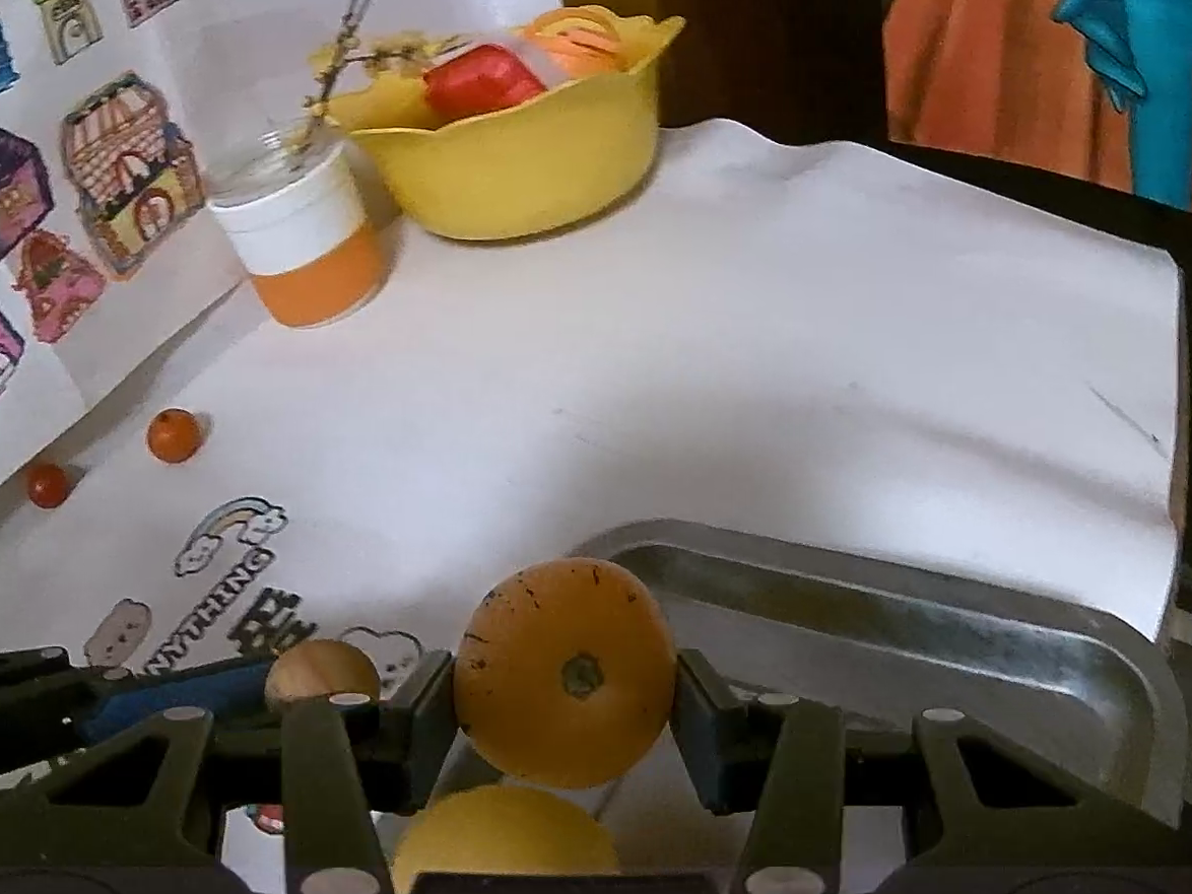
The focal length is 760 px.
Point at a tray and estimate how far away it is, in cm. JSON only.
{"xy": [879, 640], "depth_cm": 20.8}
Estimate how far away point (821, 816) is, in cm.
6.7
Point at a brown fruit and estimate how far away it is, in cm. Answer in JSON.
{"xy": [315, 668], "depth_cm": 17.3}
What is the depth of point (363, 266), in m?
0.41
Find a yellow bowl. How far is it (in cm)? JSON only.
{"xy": [530, 168], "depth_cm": 37.3}
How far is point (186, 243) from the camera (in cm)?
38.5
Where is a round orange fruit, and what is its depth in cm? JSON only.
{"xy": [564, 673], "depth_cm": 12.8}
